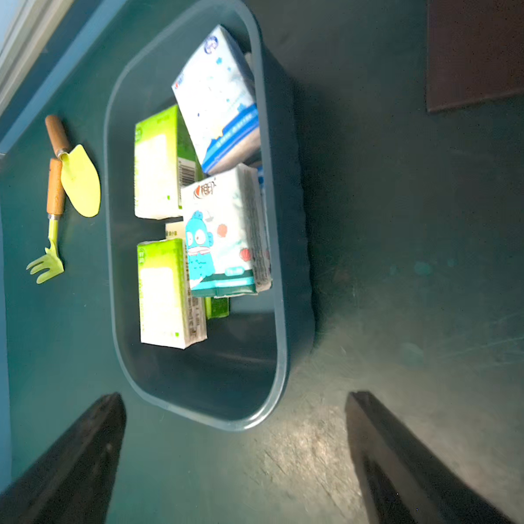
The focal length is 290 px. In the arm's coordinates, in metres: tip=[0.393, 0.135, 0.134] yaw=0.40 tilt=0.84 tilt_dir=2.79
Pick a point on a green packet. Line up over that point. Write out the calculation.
Green packet: at (158, 163)
Spot straight below the gripper: (348, 343)
Offset right in the image ≈ -0.129 m
Offset up in the image ≈ 0.122 m
Image right, in the arm's axes = (cos(yaw), sin(yaw)) = (cos(0.40), sin(0.40)) = (0.921, 0.389)
Image up, in the arm's axes = (-sin(yaw), cos(yaw)) = (-0.389, 0.921)
Move = offset right * image right + offset up * image up = -0.129 * (0.921, 0.389) + 0.122 * (-0.389, 0.921) = (-0.166, 0.062) m
Goal = tip + move = (0.393, 0.135) + (-0.166, 0.062) = (0.227, 0.197) m
Distance to move = sqrt((-0.166)^2 + 0.062^2) = 0.177 m
Lined up before moving (within 0.02 m)? 0.177 >= 0.02, so no
